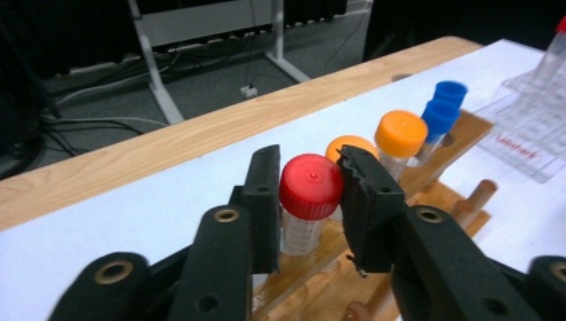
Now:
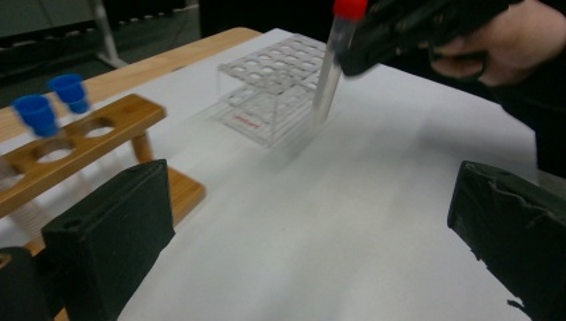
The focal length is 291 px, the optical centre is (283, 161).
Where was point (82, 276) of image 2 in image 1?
on the gripper
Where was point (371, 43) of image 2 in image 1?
moved
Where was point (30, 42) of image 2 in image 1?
[219, 40]
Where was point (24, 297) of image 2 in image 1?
on the gripper
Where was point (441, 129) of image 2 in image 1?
out of view
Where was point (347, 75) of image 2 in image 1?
out of view
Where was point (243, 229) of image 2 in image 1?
hidden
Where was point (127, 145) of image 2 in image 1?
hidden
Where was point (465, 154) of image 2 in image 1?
out of view
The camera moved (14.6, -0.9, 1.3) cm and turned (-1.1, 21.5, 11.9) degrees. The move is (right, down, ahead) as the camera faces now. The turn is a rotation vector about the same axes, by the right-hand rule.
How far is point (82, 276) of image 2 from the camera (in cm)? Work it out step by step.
Match in image 1: it moves with the camera, so can't triangulate
Estimated depth ~ 5.8 cm
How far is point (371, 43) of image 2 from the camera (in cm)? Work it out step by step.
Match in image 1: it moved, so can't triangulate
Estimated depth ~ 20.3 cm
